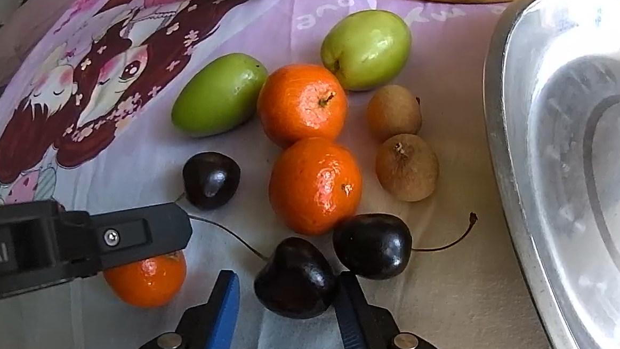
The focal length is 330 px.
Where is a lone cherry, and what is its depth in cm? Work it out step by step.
Location: (211, 180)
Endpoints: (211, 151), (211, 209)
Size in pixels = 209 - 151 = 58 px
Actual size: about 2.6 cm
Distance from the camera = focal length * actual size / size in pixels = 330 * 2.6 / 58 = 14.8 cm
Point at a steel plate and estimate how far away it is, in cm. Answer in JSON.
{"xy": [512, 116], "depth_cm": 10.1}
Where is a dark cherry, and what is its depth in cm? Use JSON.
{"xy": [295, 277], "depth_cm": 10.7}
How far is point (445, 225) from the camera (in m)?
0.114
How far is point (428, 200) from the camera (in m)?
0.120
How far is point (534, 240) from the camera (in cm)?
7.6
